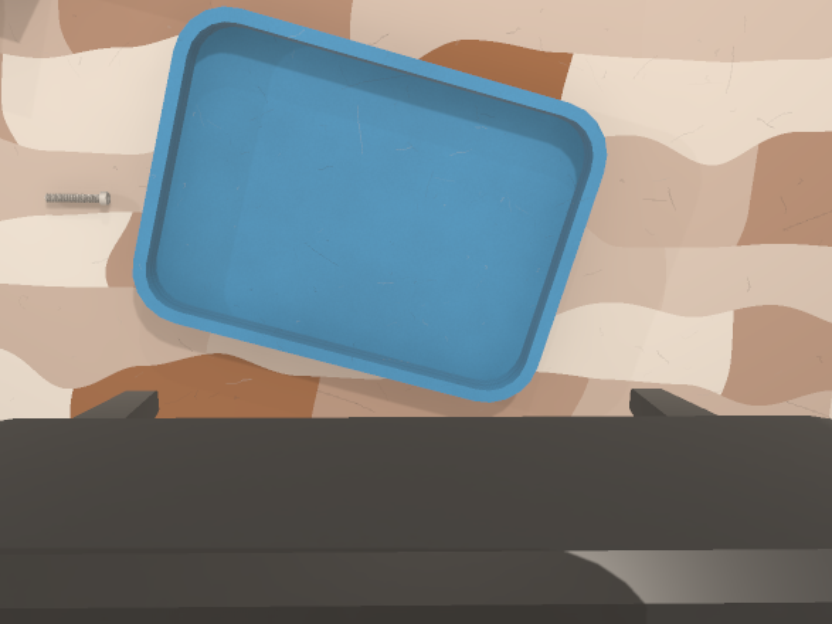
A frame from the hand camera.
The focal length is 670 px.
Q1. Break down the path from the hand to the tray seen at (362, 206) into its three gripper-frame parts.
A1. 9 millimetres to the left, 31 millimetres up, 98 millimetres forward

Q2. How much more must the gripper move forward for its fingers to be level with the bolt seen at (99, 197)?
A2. Approximately 97 millimetres

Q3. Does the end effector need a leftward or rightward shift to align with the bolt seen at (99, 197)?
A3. Left

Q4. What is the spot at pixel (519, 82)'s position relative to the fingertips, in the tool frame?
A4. 44 millimetres to the right, 72 millimetres up, 100 millimetres forward

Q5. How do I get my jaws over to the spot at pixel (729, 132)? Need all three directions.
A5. 116 millimetres to the right, 56 millimetres up, 99 millimetres forward

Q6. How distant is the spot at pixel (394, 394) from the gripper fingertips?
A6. Approximately 108 millimetres

